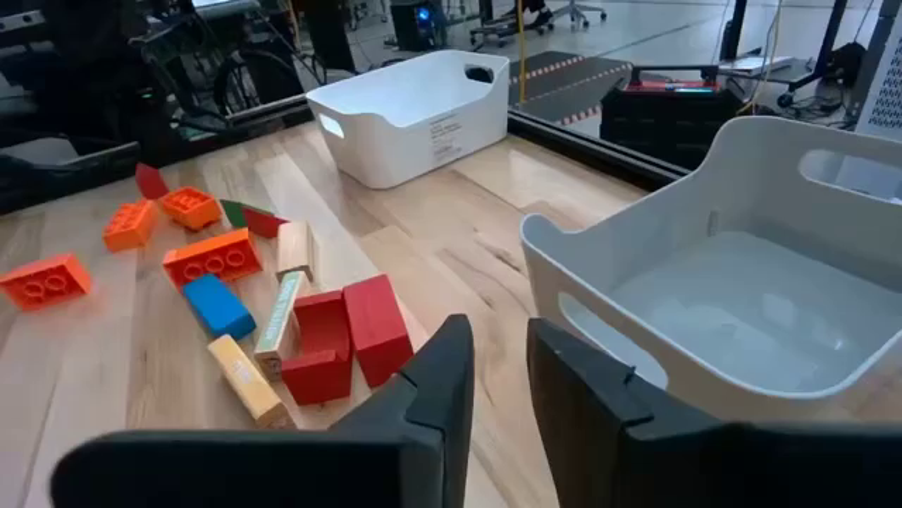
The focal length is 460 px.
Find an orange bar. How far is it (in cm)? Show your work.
Location: (48, 281)
Opposite edges: (38, 261), (51, 303)
Size in pixels = √((51 - 38)² + (303 - 261)²) = 44 px
Physical size ≈ 3.6 cm
Distance = focal length · physical size / size in pixels = 460 · 3.6 / 44 = 37.6 cm
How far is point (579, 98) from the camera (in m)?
3.190
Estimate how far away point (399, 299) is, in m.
0.317
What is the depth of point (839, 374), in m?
0.221
